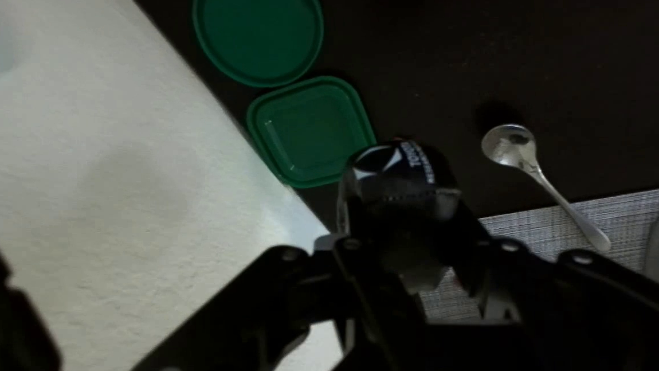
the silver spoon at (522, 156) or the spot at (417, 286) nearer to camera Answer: The spot at (417, 286) is nearer the lens.
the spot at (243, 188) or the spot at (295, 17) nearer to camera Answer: The spot at (295, 17) is nearer the lens.
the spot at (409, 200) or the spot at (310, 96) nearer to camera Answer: The spot at (409, 200) is nearer the lens.
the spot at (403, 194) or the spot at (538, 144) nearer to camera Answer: The spot at (403, 194) is nearer the lens.
